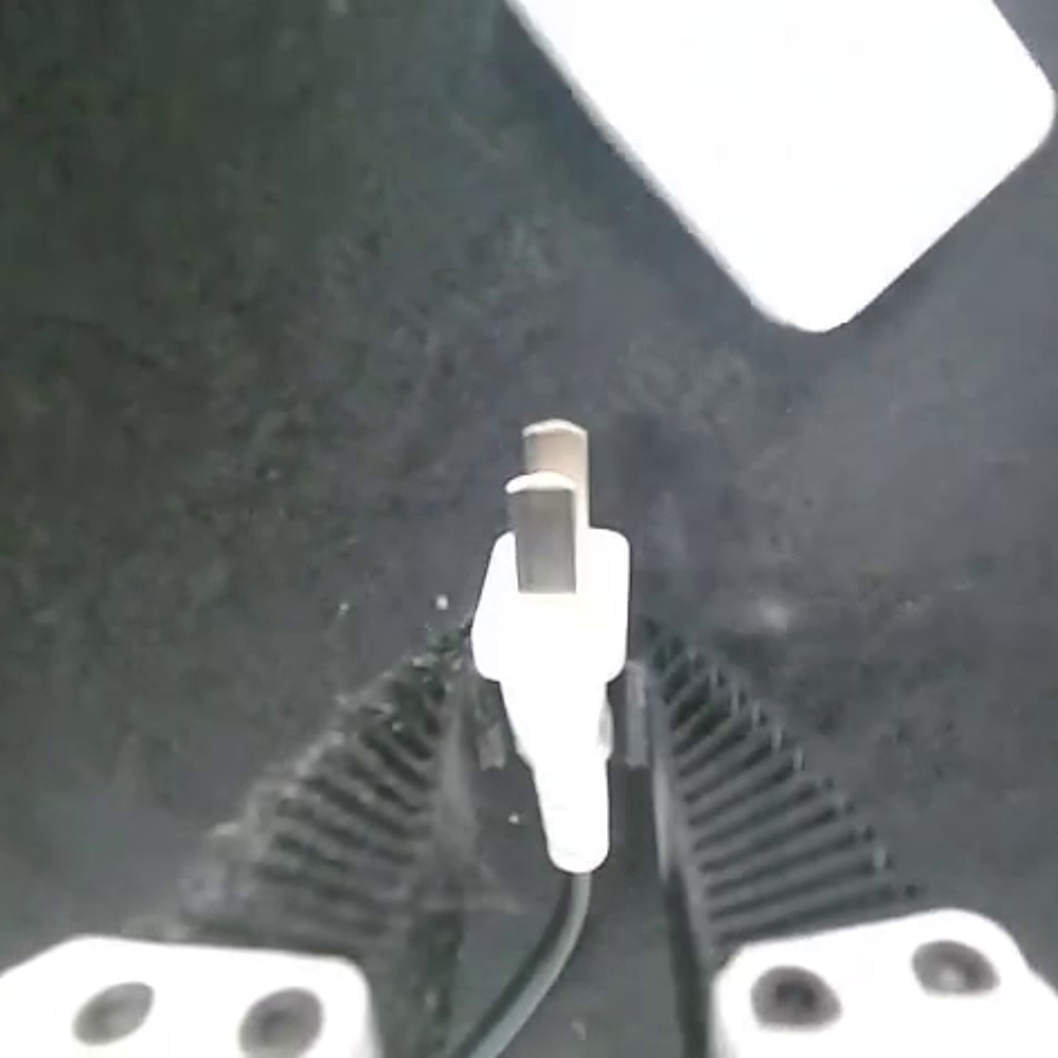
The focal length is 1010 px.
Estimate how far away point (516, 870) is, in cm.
14.1
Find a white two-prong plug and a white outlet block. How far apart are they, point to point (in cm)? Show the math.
White two-prong plug: pixel (554, 622), depth ≈ 10.9 cm
White outlet block: pixel (790, 115), depth ≈ 9.5 cm
Offset in the image plane ≈ 5.4 cm
Depth offset = 10.9 - 9.5 = 1.4 cm
Straight-line distance = sqrt(offset in the image plane^2 + depth offset^2) = sqrt(5.4^2 + 1.4^2) = 5.6 cm
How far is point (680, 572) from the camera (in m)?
0.130
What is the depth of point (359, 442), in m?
0.122
